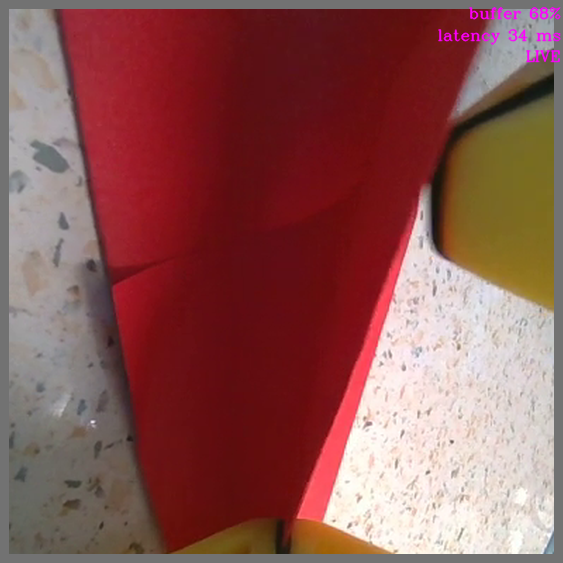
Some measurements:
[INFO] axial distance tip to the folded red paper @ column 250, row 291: 1.9 cm.
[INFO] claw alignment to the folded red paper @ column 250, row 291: Left 0.6 cm, up 3.9 cm.
